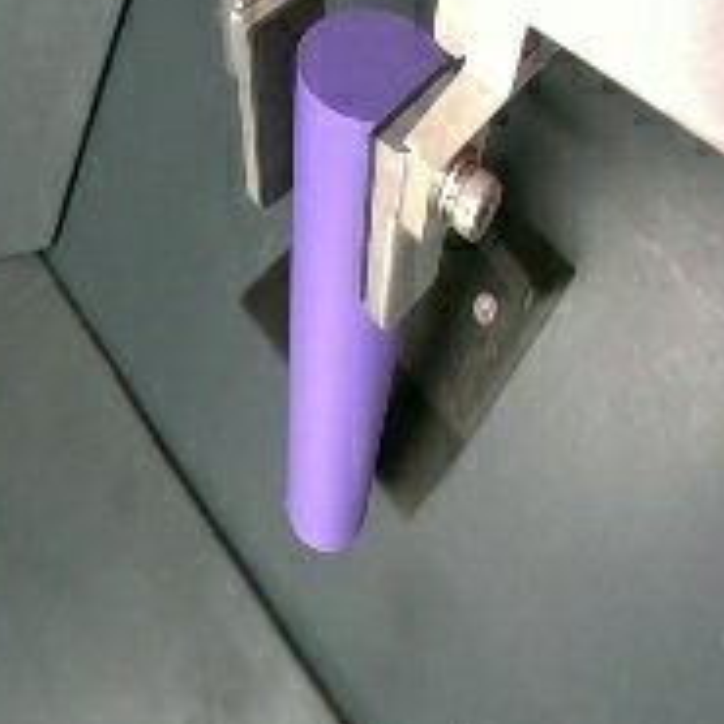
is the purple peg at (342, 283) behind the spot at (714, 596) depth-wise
no
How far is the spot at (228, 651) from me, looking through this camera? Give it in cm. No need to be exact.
36 centimeters
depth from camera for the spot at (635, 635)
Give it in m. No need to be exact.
0.28 meters
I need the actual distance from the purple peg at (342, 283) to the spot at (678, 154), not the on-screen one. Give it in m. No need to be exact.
0.17 meters
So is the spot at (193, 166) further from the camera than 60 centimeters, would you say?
no
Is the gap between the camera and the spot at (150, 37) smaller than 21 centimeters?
no
